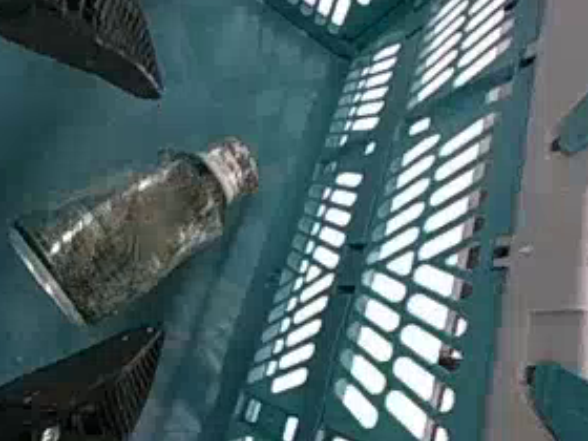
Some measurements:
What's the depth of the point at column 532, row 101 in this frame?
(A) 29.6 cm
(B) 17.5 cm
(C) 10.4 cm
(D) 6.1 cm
B
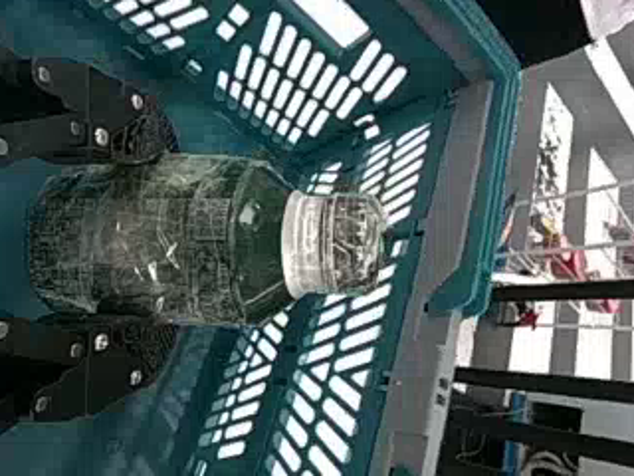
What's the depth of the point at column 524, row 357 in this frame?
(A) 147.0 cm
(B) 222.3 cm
B
